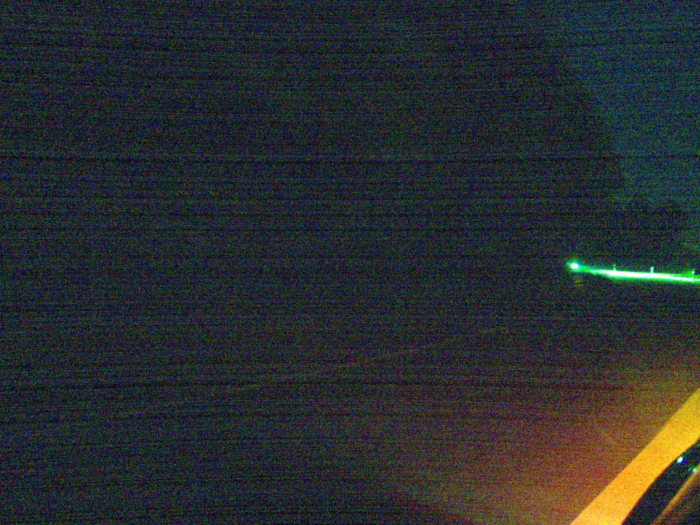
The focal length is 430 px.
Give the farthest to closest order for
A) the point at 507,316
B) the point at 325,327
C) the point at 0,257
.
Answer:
the point at 507,316, the point at 325,327, the point at 0,257

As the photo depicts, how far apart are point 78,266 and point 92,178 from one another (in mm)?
1518

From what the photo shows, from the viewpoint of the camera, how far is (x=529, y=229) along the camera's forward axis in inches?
930

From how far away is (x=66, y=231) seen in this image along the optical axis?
7433mm

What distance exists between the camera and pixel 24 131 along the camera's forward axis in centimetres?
666

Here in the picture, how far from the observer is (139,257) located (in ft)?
27.0

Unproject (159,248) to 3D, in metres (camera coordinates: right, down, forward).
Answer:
(-3.80, -0.27, 8.48)

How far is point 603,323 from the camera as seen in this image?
1097 cm

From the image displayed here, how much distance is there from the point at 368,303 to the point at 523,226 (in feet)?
46.4

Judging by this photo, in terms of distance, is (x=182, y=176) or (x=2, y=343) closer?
(x=2, y=343)

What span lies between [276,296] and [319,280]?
160cm

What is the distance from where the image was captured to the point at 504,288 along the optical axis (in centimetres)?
1639

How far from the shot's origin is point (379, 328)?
30.4ft

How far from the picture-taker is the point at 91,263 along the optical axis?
8209 millimetres

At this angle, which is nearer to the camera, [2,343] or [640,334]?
[2,343]

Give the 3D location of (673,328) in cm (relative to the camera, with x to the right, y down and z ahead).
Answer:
(734, 144, 1030)

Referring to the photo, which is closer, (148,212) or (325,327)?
(148,212)

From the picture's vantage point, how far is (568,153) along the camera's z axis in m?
27.4

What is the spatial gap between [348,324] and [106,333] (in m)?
4.63

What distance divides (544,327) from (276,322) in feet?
20.2

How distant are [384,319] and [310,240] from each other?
10.9 feet

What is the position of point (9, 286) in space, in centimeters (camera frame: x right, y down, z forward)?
(-618, 42, 756)

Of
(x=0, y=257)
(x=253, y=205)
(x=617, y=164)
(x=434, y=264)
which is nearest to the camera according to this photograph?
(x=0, y=257)
